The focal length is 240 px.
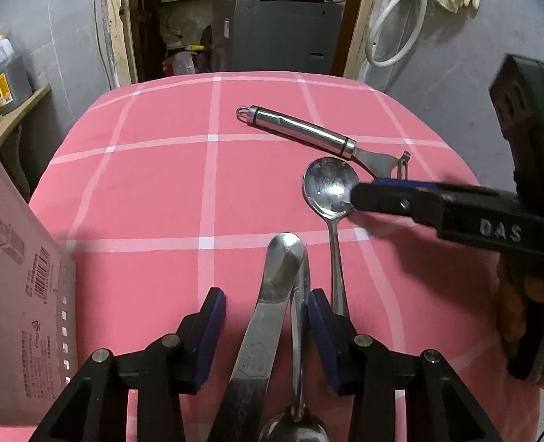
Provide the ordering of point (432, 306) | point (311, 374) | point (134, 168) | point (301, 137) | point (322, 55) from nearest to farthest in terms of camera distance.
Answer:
point (311, 374), point (432, 306), point (134, 168), point (301, 137), point (322, 55)

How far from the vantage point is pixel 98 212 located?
5.71 inches

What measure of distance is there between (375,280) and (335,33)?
1.168 meters

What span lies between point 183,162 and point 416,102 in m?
0.743

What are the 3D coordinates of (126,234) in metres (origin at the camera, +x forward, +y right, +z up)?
(0.138, -0.095, -0.008)

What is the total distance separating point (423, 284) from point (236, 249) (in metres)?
0.122

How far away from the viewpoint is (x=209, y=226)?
0.149 m

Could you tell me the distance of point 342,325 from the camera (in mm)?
86

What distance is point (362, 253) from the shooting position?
0.146 metres

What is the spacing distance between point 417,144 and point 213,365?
0.279 metres

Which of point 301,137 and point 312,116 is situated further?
point 312,116

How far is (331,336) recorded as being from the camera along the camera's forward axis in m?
0.079

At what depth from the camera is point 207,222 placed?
151 mm

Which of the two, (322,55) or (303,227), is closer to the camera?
(303,227)

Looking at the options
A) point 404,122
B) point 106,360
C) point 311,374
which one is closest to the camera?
point 106,360

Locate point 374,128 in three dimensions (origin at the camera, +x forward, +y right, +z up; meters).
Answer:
(0.232, 0.111, 0.101)

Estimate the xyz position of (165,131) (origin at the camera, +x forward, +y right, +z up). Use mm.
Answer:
(201, -100, 86)

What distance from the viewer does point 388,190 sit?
4.94 inches

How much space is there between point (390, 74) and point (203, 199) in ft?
2.738

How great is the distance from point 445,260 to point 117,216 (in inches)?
9.30

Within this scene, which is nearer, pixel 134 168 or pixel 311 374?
pixel 311 374

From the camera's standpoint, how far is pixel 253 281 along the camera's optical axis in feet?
0.425

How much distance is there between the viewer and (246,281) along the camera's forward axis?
0.129 metres
